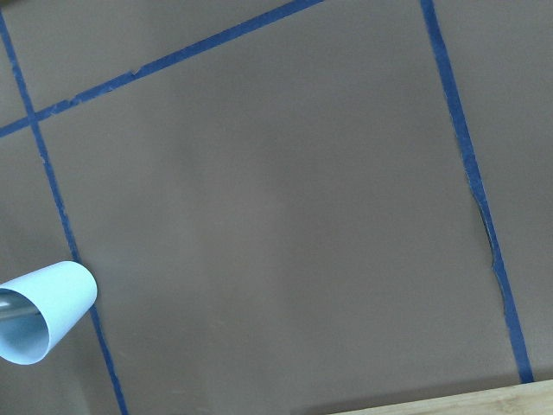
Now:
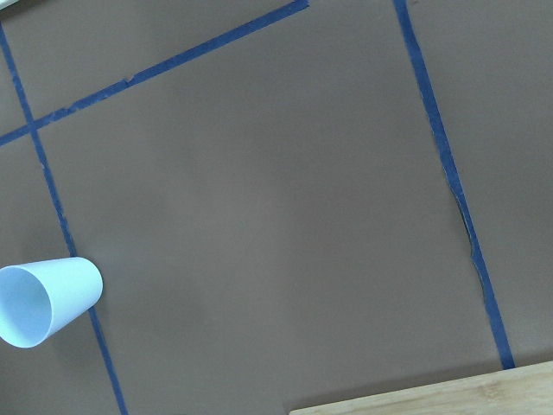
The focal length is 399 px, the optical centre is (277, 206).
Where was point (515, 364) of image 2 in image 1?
[534, 378]
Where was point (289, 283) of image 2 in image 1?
[299, 288]
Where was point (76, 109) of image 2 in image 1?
[79, 101]
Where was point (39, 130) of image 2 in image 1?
[40, 123]
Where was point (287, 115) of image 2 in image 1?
[302, 113]
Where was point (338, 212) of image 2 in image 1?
[353, 216]
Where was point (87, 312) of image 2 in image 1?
[87, 313]
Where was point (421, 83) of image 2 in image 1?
[445, 83]
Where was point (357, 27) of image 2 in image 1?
[379, 21]
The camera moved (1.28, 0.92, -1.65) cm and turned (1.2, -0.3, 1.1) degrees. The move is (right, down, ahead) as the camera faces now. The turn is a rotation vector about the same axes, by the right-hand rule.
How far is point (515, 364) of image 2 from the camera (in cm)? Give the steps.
Same point in image 1: (534, 378)
Lens distortion: small
Corrected for the turn = (534, 378) rotated by (-1.2, 0.3, -1.1) degrees = (543, 384)
Disparity in x = 543 − 515 = 28 px
Pixels from centre = 543 − 277 = 266 px
Depth = (focal length × move right − pixels from centre × move ahead) ÷ disparity = (399 × 1.28 − 266 × (-1.65)) ÷ 28 = (510.72 − (-438.9)) ÷ 28 = 949.62 ÷ 28 = 33.9 cm
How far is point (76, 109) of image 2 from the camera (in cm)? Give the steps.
Same point in image 1: (79, 101)
Lens distortion: small
Corrected for the turn = (79, 101) rotated by (-1.2, 0.3, -1.1) degrees = (81, 114)
Disparity in x = 81 − 76 = 5 px, too small to triangulate
Depth ≈ 42.1 cm
